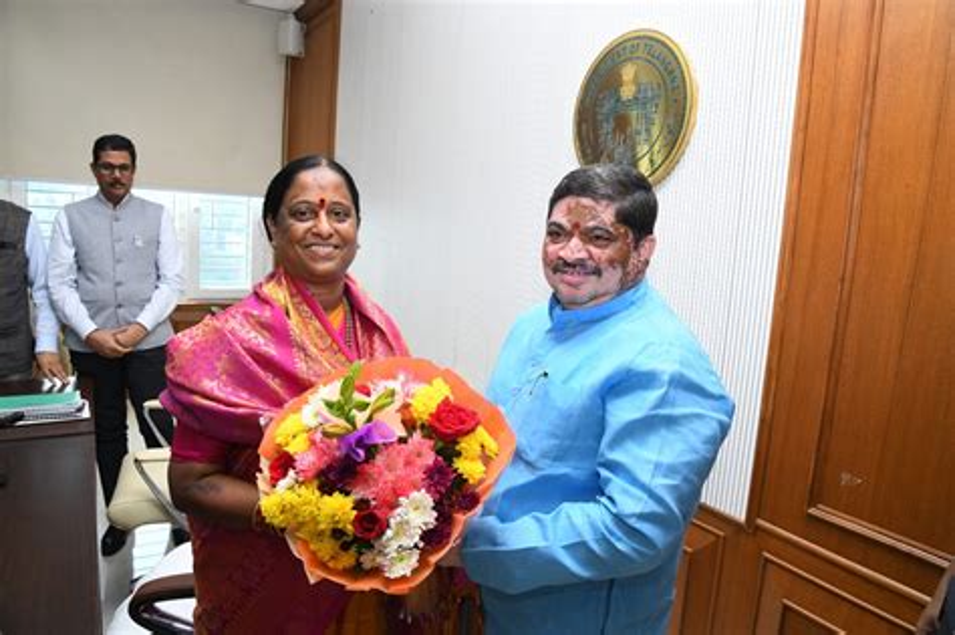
(1) Width of the flower bouquet please. Use a full sentence.
Solution: Edge to edge, the flower bouquet spans 1.2 feet.
(2) Do you know how wide the circular government emblem at [637, 105] is? Use a full sentence.
Solution: The circular government emblem at [637, 105] has a width of 1.3 feet.
(3) Which is nearest the camera out of the circular government emblem at [637, 105] and the flower bouquet? Use a full sentence.
Solution: Of the flower bouquet and the circular government emblem at [637, 105], the one nearer the lens is the flower bouquet.
